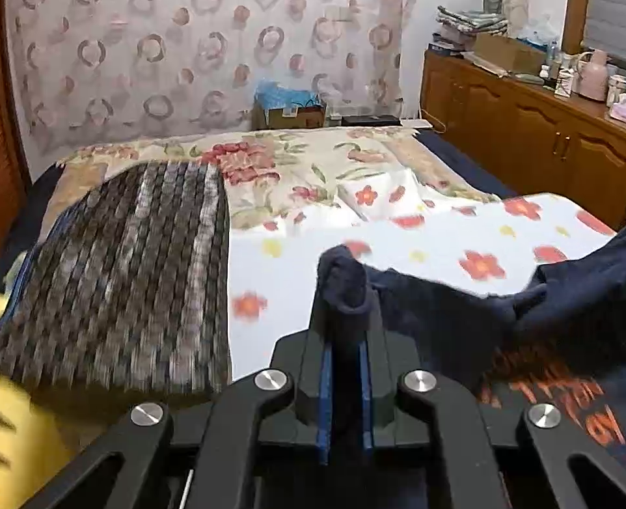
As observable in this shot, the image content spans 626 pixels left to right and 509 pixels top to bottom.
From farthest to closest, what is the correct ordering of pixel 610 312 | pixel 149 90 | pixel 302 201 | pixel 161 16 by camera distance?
pixel 149 90
pixel 161 16
pixel 302 201
pixel 610 312

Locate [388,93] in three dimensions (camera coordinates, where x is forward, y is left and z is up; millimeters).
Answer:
(2114, -423, 907)

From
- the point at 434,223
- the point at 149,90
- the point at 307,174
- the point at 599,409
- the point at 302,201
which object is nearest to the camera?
the point at 599,409

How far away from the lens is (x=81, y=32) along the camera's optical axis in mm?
1477

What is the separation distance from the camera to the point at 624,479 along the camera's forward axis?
0.043 m

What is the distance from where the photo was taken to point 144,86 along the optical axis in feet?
5.718

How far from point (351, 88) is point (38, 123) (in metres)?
1.720

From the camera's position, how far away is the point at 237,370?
0.300m

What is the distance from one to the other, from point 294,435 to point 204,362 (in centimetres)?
16.9

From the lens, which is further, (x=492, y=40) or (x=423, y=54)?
(x=423, y=54)

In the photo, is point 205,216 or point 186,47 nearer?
point 205,216

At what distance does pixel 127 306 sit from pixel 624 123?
1.633 metres

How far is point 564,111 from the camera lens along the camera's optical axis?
1287mm

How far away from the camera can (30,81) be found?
1511 millimetres

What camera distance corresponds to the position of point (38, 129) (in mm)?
1665

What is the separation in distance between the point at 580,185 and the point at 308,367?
5.312ft

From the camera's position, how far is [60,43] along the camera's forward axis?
57.68 inches

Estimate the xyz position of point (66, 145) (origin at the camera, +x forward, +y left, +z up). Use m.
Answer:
(1.767, 1.309, 0.523)

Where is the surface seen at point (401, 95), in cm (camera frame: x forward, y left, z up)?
(218.6, -51.6, 92.9)

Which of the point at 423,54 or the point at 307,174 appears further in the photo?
the point at 423,54

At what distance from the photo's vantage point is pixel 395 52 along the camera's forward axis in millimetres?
1977

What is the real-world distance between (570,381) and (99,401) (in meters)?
0.282

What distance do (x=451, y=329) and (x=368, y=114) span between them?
2119 millimetres
